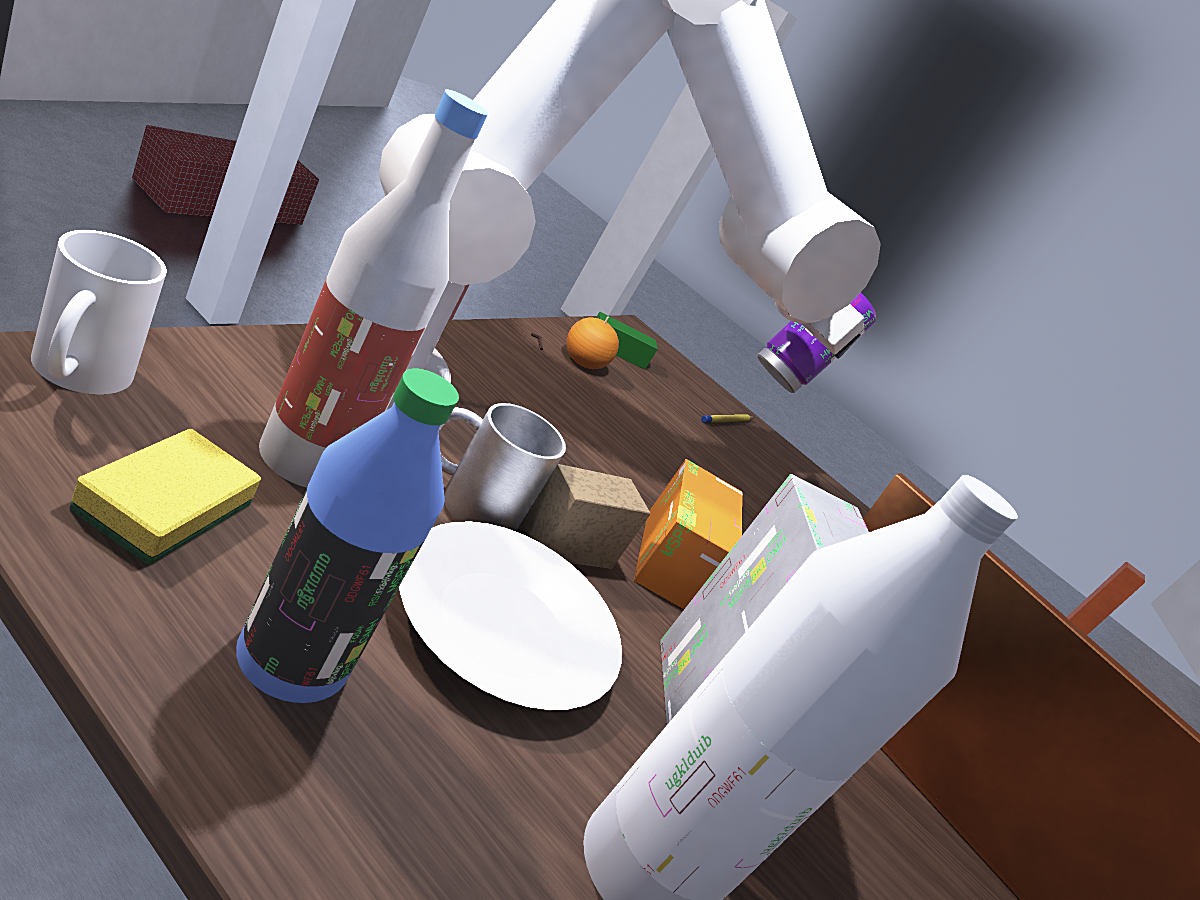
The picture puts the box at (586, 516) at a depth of 71.0 centimetres.
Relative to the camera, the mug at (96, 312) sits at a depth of 57.4 centimetres.
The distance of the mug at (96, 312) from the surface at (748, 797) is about 51.3 centimetres.
